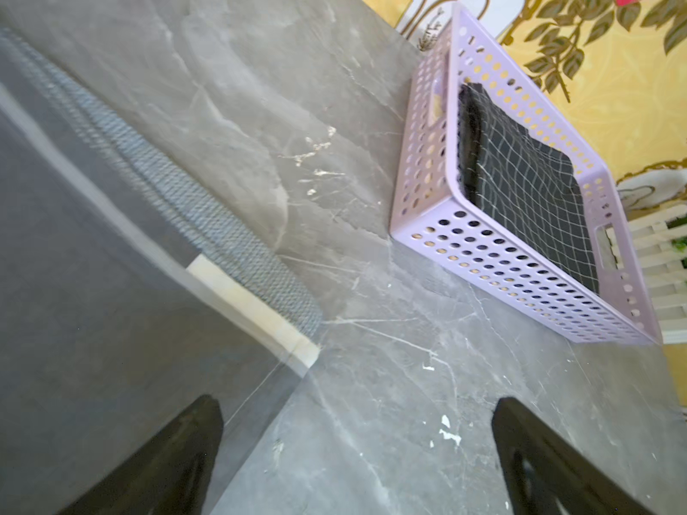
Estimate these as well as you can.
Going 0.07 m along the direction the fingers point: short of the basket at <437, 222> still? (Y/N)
Y

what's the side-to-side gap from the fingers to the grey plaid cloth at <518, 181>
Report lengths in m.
0.179 m right, approximately.

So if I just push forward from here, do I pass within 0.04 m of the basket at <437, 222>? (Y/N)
N

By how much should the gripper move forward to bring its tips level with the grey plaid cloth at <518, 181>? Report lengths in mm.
Around 247 mm forward.

